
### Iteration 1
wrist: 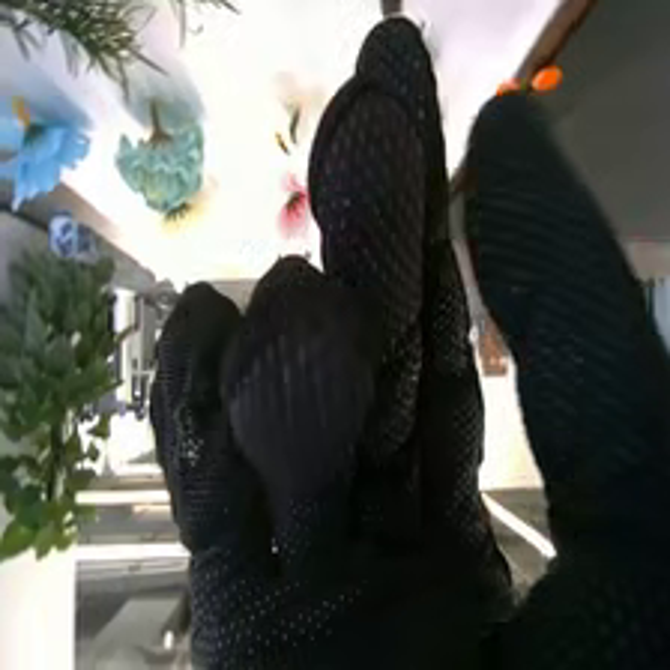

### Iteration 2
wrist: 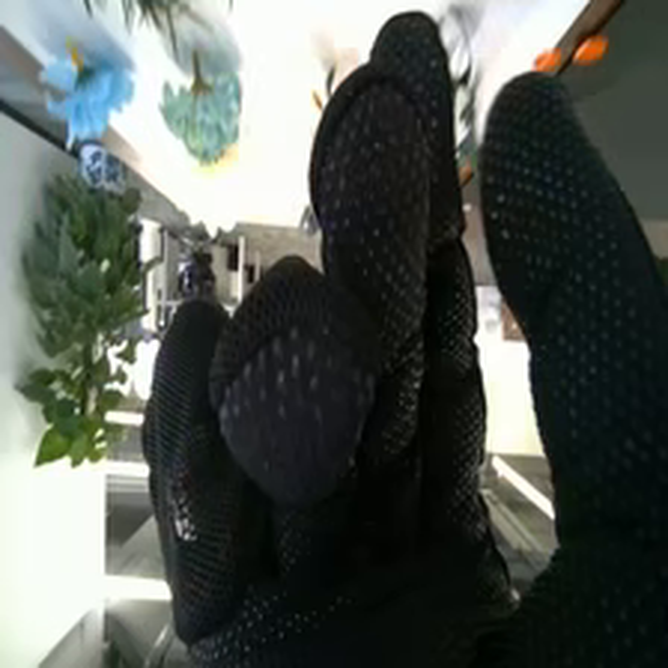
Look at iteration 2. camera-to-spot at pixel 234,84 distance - 218 millimetres
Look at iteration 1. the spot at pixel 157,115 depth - 205 millimetres
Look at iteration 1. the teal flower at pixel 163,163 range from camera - 208 millimetres
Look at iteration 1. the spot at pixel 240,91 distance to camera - 198 millimetres
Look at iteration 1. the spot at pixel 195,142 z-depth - 209 millimetres
